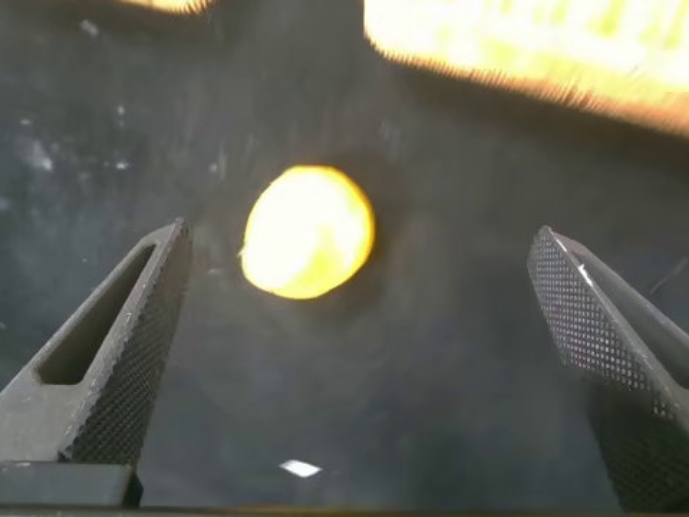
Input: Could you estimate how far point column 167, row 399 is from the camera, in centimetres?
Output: 31.2 cm
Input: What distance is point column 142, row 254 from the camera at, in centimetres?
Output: 10.8 cm
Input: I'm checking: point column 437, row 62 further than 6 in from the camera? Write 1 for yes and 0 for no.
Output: 1
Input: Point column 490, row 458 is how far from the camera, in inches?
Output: 11.2 in
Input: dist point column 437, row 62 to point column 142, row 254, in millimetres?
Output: 216 mm
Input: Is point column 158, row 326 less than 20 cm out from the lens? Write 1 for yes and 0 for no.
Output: 1
